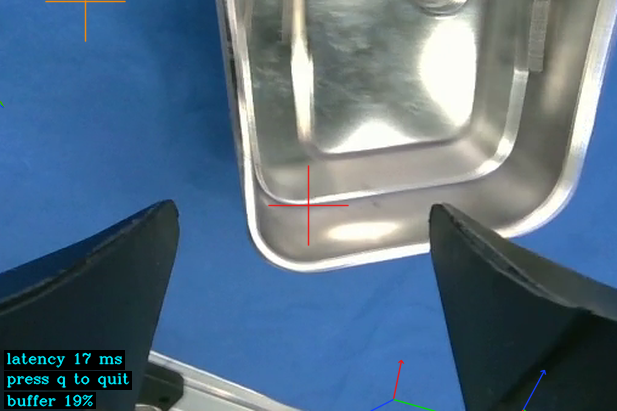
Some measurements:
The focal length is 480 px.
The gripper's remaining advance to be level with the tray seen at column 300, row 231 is 1.6 in.
